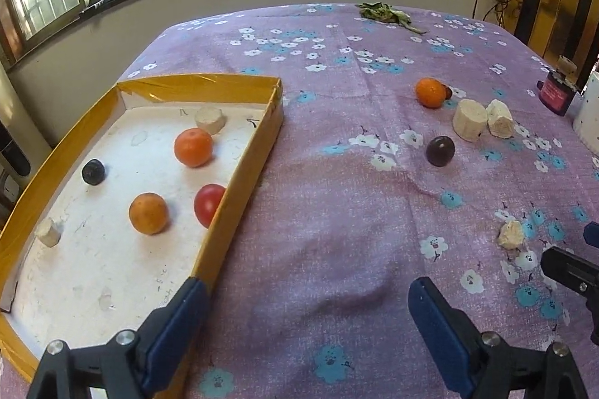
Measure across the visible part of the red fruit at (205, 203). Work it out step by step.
Physical size ≈ 2.9 cm
Edges: (198, 220), (215, 183)
Size in the image = √((215 − 198)² + (220 − 183)²) = 41 px
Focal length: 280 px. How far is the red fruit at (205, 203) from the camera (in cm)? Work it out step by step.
Distance from the camera = focal length × physical size / size in the image = 280 × 2.9 / 41 = 19.8 cm
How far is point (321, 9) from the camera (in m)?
0.502
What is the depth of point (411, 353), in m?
0.142
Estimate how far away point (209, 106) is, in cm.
28.6
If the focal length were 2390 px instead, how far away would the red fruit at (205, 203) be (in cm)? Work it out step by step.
Distance from the camera = focal length × physical size / size in the image = 2390 × 2.9 / 41 = 169.0 cm
